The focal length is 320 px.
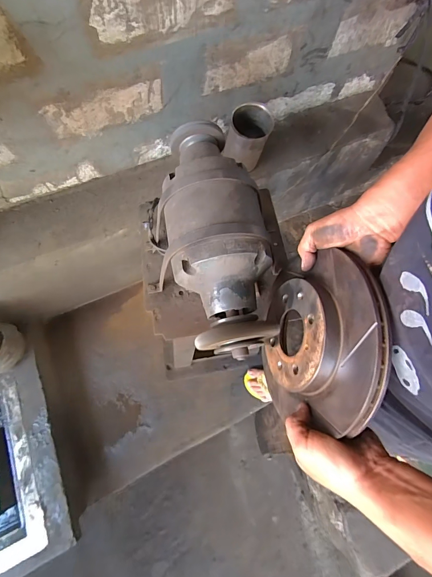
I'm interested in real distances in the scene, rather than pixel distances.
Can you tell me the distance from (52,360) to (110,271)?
1.238 feet

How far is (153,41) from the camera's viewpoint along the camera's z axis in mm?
626

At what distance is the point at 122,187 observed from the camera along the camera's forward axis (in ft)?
3.144

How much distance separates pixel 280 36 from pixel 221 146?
1.487 ft

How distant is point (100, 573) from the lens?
1784 millimetres

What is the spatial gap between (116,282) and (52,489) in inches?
27.81

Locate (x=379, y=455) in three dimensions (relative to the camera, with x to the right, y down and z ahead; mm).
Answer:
(179, 174, 388)

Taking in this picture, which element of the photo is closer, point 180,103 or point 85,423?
point 180,103

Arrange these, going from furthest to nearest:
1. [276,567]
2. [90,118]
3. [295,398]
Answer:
[276,567], [90,118], [295,398]

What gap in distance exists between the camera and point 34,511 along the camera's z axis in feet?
3.594

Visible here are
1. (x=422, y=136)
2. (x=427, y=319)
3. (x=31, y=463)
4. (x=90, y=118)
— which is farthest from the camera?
(x=31, y=463)

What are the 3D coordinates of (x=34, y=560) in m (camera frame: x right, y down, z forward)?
(-0.531, 0.765, 1.070)

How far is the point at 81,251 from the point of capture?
98.9 cm

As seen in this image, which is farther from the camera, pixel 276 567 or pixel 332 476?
pixel 276 567

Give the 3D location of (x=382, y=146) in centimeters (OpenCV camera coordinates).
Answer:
(65.5, -57.4, 118.1)

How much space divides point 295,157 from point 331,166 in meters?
0.232

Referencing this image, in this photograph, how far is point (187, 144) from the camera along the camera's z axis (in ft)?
1.832

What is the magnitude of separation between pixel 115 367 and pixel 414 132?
64.87 inches

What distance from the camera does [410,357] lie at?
35.1cm

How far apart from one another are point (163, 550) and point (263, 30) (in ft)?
7.512

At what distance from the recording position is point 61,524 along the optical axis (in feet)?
3.569

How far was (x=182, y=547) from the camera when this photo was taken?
1.878 m
